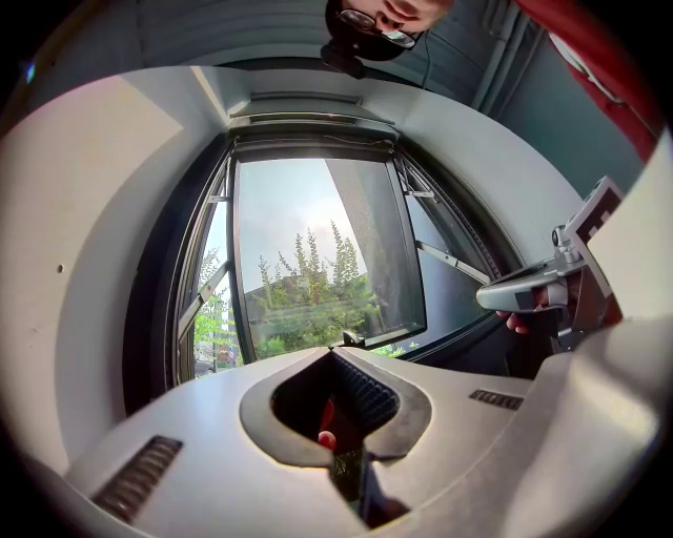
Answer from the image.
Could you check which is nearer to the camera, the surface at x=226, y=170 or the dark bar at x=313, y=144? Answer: The surface at x=226, y=170
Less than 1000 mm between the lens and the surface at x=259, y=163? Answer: Yes
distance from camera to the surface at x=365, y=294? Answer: Approx. 583 mm
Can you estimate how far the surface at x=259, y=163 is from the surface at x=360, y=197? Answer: Approx. 427 mm
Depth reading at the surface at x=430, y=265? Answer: Approx. 568 mm
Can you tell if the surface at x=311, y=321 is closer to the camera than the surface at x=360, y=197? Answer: Yes
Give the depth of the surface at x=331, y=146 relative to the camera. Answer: Approx. 546 mm
